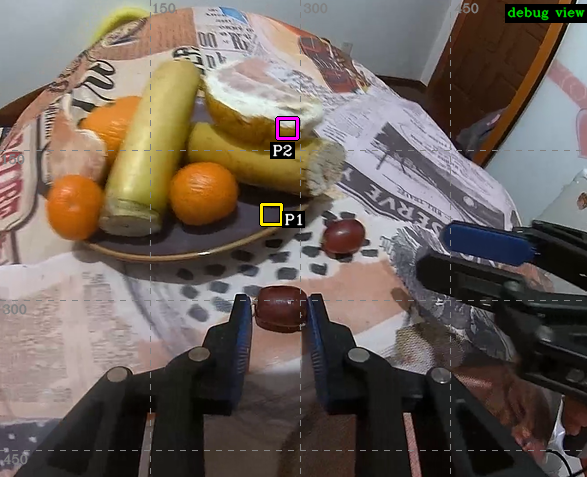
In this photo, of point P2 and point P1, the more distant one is point P1.
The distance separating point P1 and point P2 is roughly 5 centimetres.
